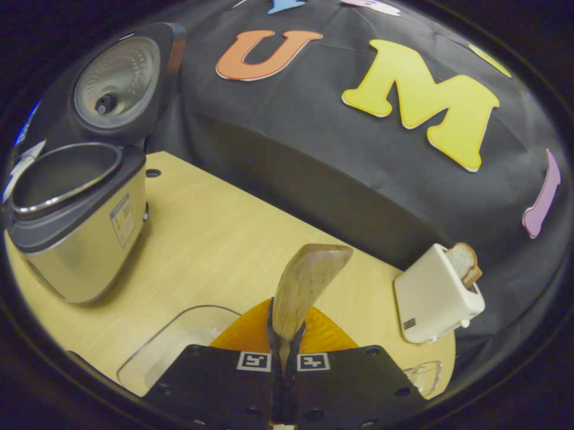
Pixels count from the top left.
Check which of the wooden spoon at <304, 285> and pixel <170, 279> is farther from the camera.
Pixel <170, 279>

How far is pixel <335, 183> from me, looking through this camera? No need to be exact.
18 inches

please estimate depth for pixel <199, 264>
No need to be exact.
11 inches

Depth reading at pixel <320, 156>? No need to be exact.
17 inches

